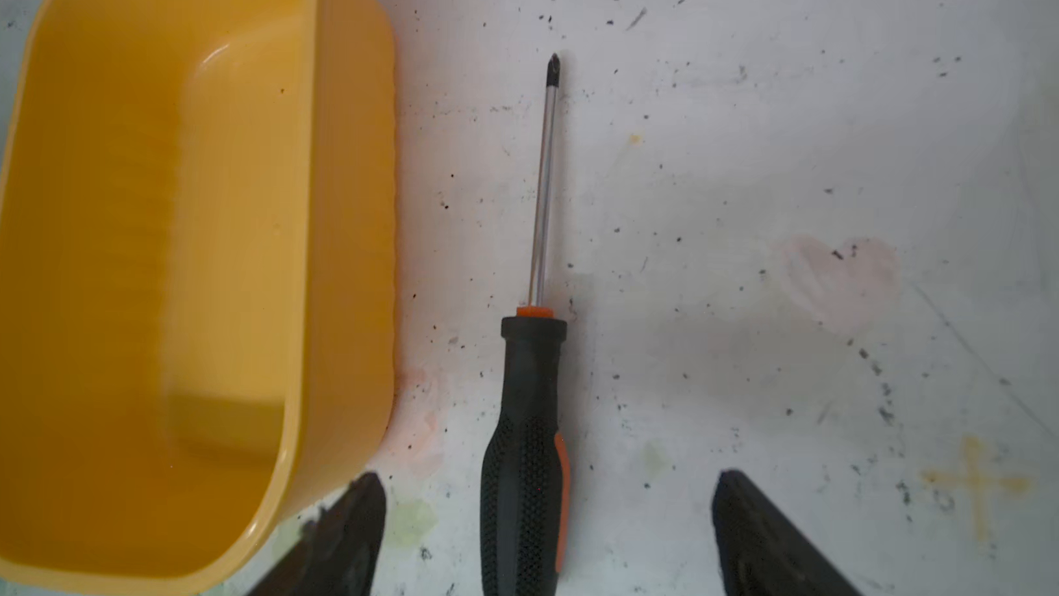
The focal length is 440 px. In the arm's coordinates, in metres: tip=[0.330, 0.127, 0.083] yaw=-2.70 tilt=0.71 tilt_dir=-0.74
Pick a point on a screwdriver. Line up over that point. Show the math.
Screwdriver: pixel (525, 474)
Going straight down, the gripper lands at: (608, 418)
Offset right in the image ≈ -0.022 m
Offset up in the image ≈ -0.012 m
Image right, in the arm's axes = (cos(yaw), sin(yaw)) = (cos(-2.70), sin(-2.70)) = (-0.904, -0.427)
Image up, in the arm's axes = (-sin(yaw), cos(yaw)) = (0.427, -0.904)
Move = offset right × image right + offset up × image up = -0.022 × (-0.904, -0.427) + (-0.012) × (0.427, -0.904) = (0.015, 0.020) m
Target = tip + move = (0.330, 0.127) + (0.015, 0.020) = (0.345, 0.147) m
Distance to move = √(0.015² + 0.020²) = 0.025 m
Lined up before the move (within 0.02 m)? 0.025 ≥ 0.02, so no
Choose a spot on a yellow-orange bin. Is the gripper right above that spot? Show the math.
Yellow-orange bin: pixel (179, 379)
Going straight down, the gripper lands at: (608, 418)
Offset right in the image ≈ -0.218 m
Offset up in the image ≈ 0.009 m
Image right, in the arm's axes = (cos(yaw), sin(yaw)) = (cos(-2.70), sin(-2.70)) = (-0.904, -0.427)
Image up, in the arm's axes = (-sin(yaw), cos(yaw)) = (0.427, -0.904)
Move = offset right × image right + offset up × image up = -0.218 × (-0.904, -0.427) + 0.009 × (0.427, -0.904) = (0.201, 0.085) m
Target = tip + move = (0.330, 0.127) + (0.201, 0.085) = (0.531, 0.212) m
Distance to move = √(0.201² + 0.085²) = 0.218 m
Lined up (within 0.02 m)? 0.218 ≥ 0.02, so no
